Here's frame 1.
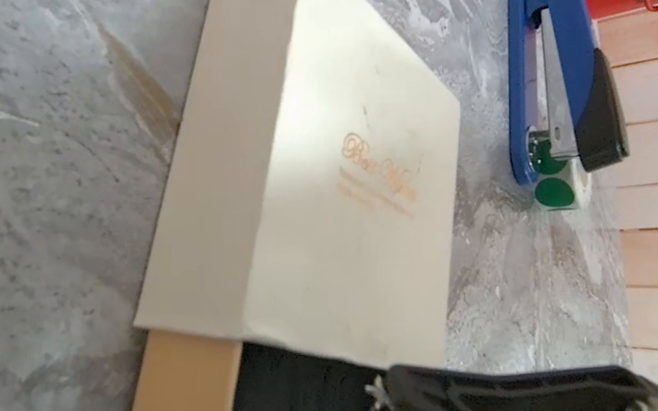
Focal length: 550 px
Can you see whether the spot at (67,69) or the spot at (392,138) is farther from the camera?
The spot at (392,138)

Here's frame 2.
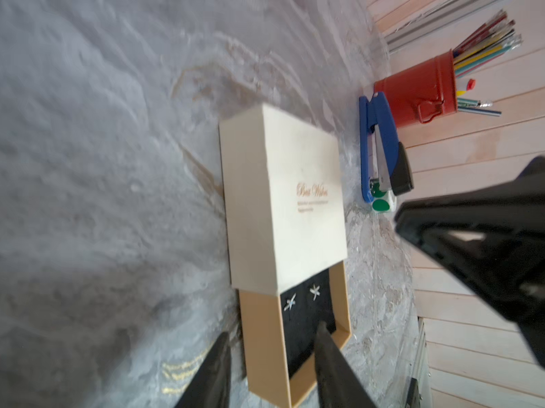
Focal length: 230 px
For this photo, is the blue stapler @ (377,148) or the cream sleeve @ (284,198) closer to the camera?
The cream sleeve

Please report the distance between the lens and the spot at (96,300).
8.6 centimetres

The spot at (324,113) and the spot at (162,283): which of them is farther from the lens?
The spot at (324,113)

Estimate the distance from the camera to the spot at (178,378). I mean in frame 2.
10.7 centimetres

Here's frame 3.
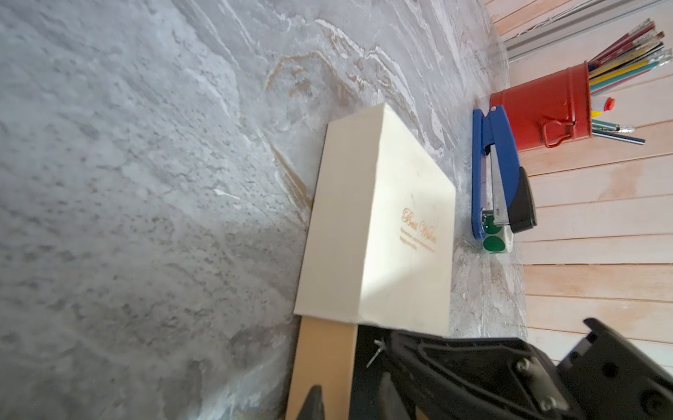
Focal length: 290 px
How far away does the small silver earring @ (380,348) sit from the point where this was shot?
13.3 centimetres

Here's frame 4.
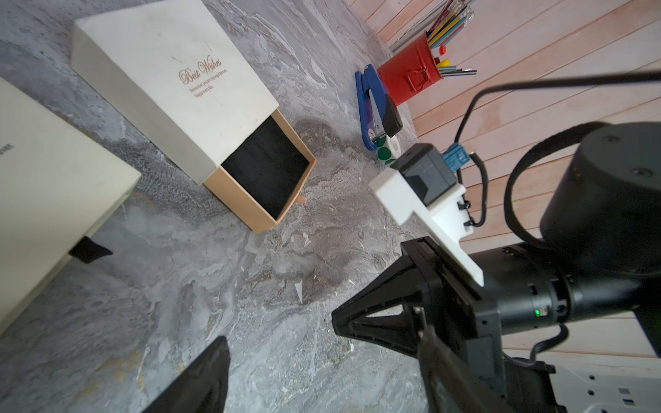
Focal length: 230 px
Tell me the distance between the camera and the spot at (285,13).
31.7 centimetres

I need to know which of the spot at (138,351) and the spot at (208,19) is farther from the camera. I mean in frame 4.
The spot at (208,19)

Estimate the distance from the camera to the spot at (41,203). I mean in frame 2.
7.7 centimetres

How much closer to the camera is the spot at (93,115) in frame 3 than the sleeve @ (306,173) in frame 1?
4.2 centimetres

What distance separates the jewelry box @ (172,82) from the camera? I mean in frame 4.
14.3 centimetres

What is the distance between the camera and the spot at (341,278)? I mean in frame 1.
13.5 centimetres

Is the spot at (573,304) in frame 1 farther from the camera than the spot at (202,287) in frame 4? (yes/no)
Yes

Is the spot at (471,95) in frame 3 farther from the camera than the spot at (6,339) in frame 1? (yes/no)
Yes

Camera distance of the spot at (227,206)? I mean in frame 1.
12.1 centimetres

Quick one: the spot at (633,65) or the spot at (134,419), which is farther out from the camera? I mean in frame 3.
The spot at (633,65)

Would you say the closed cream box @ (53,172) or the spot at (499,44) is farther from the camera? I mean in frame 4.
The spot at (499,44)

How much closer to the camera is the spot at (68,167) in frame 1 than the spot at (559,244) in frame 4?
2.9 centimetres

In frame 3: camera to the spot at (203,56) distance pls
10.9 centimetres

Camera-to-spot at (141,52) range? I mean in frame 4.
13.4 centimetres

